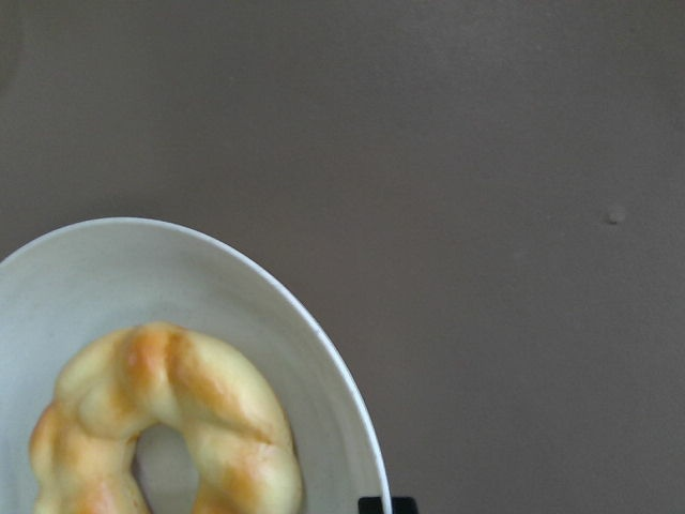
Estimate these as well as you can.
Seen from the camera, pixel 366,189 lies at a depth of 0.188 m.
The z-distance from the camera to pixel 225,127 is 0.201 m.
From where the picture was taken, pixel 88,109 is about 0.215 m away.
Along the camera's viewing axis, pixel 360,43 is 0.192 m out.
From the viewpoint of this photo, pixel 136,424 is 0.194 m away.
